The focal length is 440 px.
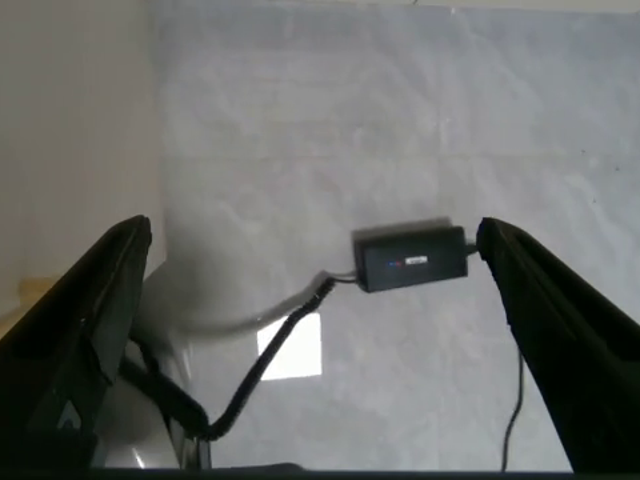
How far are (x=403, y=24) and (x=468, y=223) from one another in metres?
0.406

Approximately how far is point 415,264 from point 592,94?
0.541 meters

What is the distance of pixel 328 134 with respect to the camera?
0.830 metres

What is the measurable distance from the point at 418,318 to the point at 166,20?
718 mm

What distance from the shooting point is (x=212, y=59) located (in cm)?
75.3

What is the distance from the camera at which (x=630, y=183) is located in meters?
1.010

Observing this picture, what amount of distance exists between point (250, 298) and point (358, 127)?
15.17 inches

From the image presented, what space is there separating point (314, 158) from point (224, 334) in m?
0.375

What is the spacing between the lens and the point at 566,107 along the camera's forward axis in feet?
3.096

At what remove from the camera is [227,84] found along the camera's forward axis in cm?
77.0

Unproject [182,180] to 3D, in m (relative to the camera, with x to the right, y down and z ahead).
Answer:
(-0.249, -0.107, 0.770)

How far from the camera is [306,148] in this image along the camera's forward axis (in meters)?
0.823

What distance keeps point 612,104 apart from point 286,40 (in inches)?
28.00

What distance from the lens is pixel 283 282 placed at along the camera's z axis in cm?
83.5

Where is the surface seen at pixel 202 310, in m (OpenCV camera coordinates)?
(-0.222, 0.132, 0.806)

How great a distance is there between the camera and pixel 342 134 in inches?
32.92

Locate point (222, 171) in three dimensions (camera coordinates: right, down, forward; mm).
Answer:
(-179, -125, 786)

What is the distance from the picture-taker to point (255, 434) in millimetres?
863
